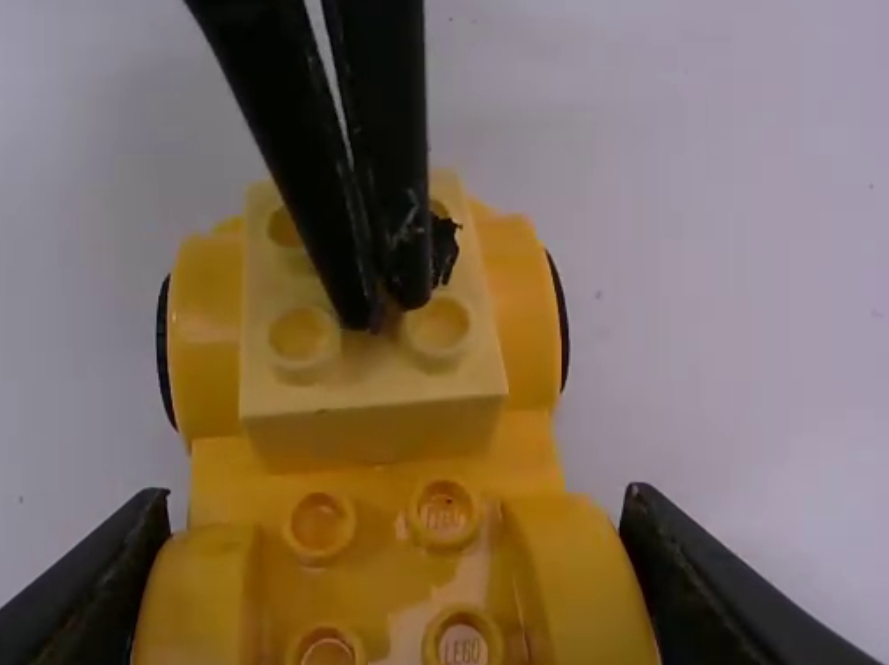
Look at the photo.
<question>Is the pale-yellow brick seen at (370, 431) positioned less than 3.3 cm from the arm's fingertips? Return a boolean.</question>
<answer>true</answer>
